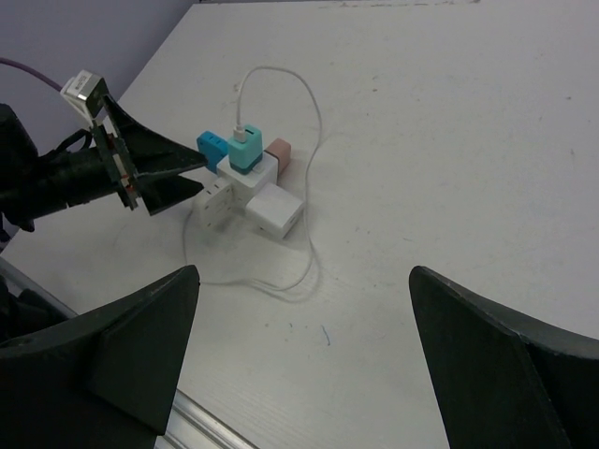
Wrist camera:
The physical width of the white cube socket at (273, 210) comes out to 6 centimeters.
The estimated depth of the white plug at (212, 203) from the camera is 45 centimeters.
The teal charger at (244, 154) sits 43 centimeters from the camera.
